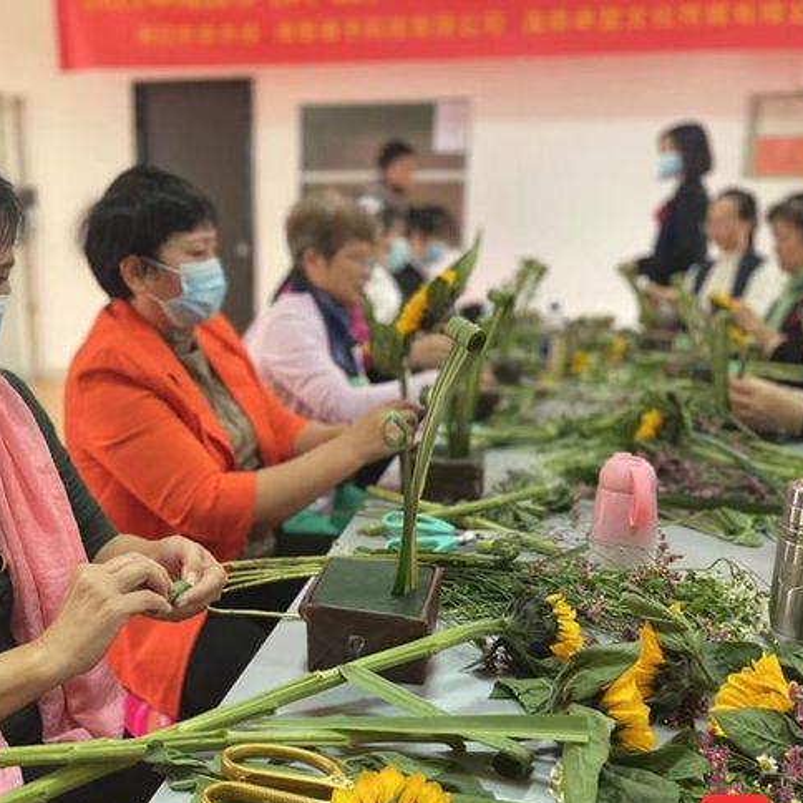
1. Quick check: the pink water bottle @ (626, 511) wider than 200 mm? (Y/N)
N
2. How far off is the gold-handled scissors @ (271, 787) from the pink water bottle @ (626, 511)?
Somewhere around 596 mm.
